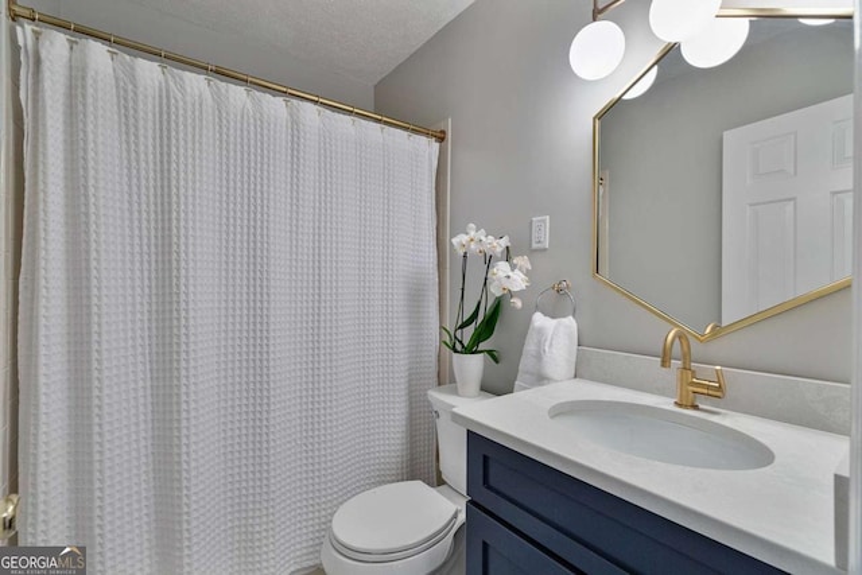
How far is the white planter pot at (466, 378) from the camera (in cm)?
146.5
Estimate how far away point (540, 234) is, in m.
1.395
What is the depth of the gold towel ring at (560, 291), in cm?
130.7
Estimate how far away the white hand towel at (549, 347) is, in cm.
124.8
